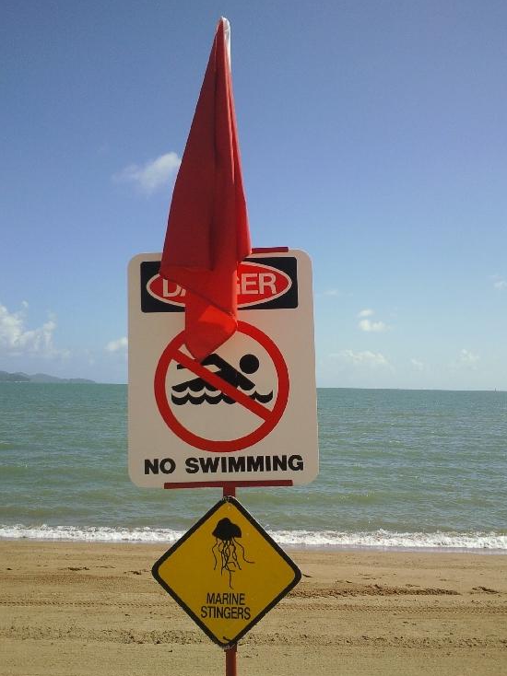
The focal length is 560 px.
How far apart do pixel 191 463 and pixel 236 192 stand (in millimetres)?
1072

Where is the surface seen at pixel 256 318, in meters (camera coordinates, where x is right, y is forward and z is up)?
(0.01, 2.23, 0.08)

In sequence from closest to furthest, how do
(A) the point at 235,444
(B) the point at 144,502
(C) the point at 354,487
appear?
(A) the point at 235,444
(B) the point at 144,502
(C) the point at 354,487

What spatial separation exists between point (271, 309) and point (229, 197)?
0.47 m

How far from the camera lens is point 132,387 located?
2.24m

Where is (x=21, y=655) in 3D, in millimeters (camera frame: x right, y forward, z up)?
(-1954, 4625, -2676)

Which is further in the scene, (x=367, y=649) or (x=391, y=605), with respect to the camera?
(x=391, y=605)

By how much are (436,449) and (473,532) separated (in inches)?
705

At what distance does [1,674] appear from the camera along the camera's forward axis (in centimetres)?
427

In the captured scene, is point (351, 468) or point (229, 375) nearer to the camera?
point (229, 375)

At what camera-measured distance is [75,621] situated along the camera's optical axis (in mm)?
5472

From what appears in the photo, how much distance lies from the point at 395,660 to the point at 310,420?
356 centimetres

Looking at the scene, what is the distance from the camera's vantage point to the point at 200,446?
2175mm

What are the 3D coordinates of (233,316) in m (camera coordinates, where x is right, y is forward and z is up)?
(-0.08, 2.13, 0.08)

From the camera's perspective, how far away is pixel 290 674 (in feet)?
14.2

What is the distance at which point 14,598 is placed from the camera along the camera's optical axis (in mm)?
6235

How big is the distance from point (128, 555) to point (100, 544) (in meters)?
1.47

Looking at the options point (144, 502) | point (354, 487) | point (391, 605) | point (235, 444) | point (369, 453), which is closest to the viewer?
point (235, 444)

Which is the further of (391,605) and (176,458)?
(391,605)

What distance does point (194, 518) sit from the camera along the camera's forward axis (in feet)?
40.8

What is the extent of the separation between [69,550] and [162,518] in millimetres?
3430

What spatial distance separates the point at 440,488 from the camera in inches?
682

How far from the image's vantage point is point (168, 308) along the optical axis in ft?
7.44
